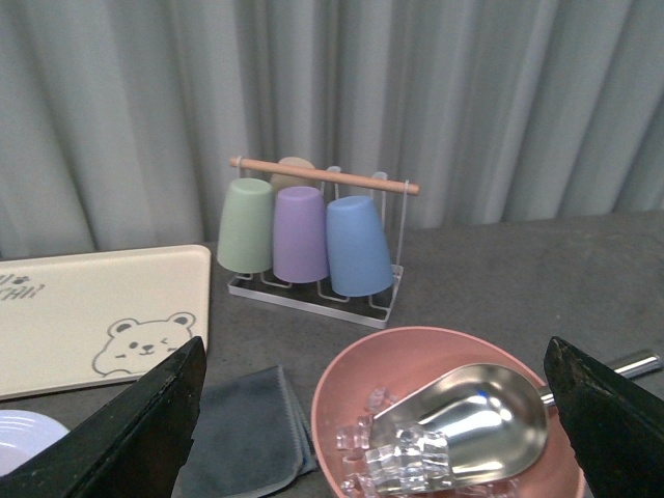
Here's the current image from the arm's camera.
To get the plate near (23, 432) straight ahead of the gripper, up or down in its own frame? Down
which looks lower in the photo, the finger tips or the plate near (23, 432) The plate near (23, 432)
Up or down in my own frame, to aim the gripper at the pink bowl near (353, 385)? Down
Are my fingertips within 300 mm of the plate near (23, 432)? No
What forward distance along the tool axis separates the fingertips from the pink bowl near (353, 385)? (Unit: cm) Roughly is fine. 20 cm
